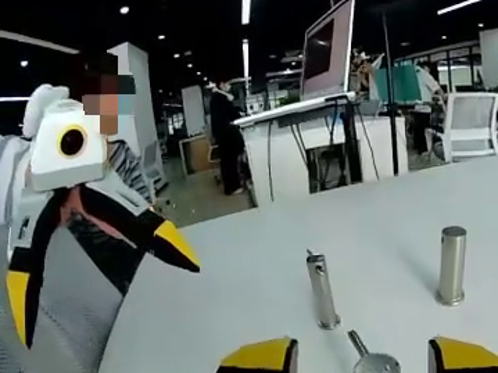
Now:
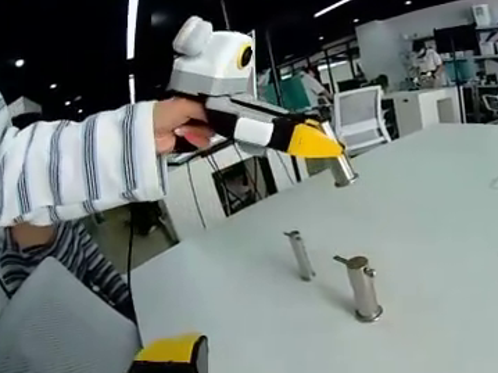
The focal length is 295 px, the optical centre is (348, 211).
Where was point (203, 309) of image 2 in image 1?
[184, 316]
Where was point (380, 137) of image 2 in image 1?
[490, 149]
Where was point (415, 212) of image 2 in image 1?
out of view
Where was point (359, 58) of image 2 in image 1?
[481, 66]
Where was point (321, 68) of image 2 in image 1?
[441, 69]
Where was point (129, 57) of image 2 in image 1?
[244, 22]
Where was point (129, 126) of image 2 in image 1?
moved
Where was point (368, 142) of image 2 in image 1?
[476, 151]
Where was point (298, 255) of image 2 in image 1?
[315, 293]
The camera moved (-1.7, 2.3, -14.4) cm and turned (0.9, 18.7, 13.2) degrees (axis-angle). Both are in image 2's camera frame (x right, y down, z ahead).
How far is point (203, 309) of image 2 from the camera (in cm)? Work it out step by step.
In image 1: (184, 316)
Lens distortion: too large to triangulate
Depth by eye ~ 32.4 cm
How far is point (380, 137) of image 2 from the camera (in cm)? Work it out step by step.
In image 1: (490, 149)
Lens distortion: too large to triangulate
Depth by eye ~ 252.3 cm
